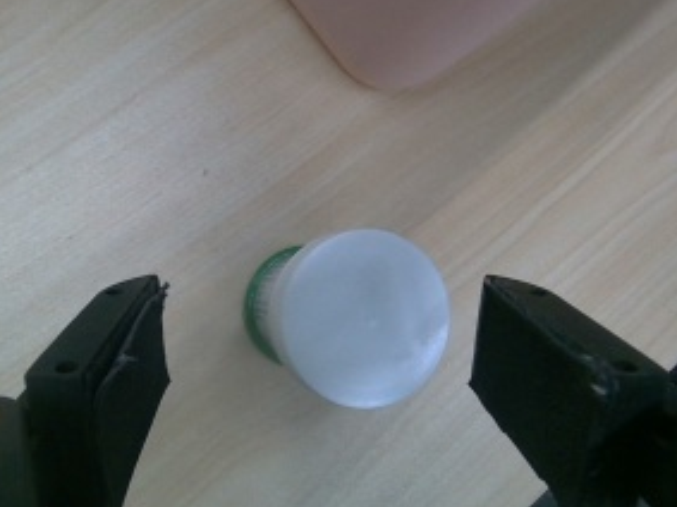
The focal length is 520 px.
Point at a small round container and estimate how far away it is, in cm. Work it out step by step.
Location: (345, 295)
Edges: (302, 378), (406, 241)
Size in pixels = √((406 − 302)² + (378 − 241)²) = 172 px
True size ≈ 3.9 cm
Distance = focal length × true size ÷ size in pixels = 520 × 3.9 ÷ 172 = 11.8 cm
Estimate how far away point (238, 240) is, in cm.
16.4
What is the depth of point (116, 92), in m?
0.156
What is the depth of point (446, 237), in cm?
18.1
